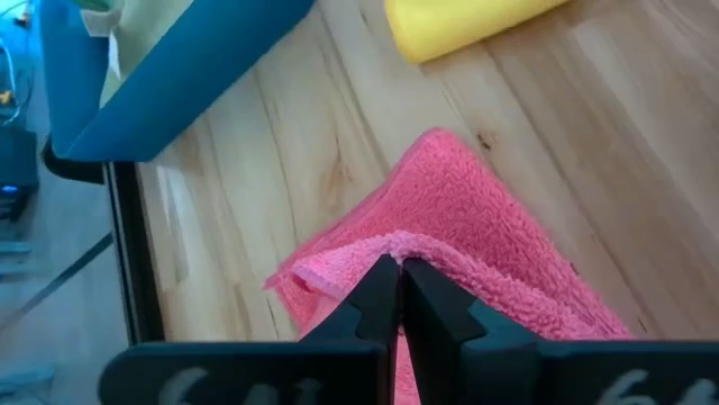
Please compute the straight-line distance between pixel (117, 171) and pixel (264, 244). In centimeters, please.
19.7
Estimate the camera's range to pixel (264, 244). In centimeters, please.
26.0
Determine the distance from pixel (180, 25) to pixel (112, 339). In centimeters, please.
221.5
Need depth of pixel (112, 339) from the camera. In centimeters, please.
189.9
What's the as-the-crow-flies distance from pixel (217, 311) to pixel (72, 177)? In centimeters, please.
25.7
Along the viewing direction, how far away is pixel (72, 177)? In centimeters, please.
39.0
